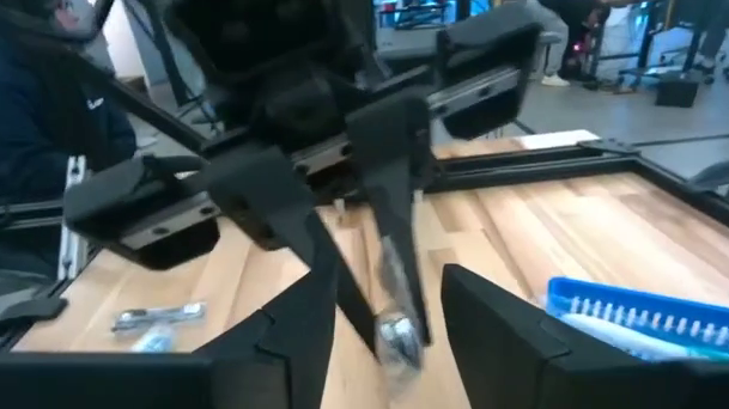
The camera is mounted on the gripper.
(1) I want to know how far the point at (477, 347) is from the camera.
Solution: 3.2 inches
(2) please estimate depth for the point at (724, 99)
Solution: 131.0 inches
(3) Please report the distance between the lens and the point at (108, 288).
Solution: 16.1 inches
